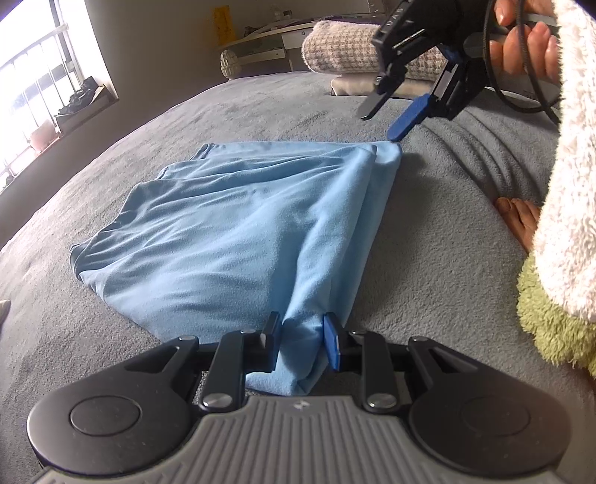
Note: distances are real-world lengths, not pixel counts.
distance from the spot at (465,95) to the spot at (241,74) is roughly one hundred five centimetres
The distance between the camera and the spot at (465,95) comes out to twenty centimetres.
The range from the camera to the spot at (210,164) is twenty-nine centimetres.
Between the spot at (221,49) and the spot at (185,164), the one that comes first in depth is the spot at (185,164).
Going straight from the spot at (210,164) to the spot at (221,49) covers one hundred sixty-five centimetres.
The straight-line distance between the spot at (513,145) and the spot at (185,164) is forty-two centimetres.
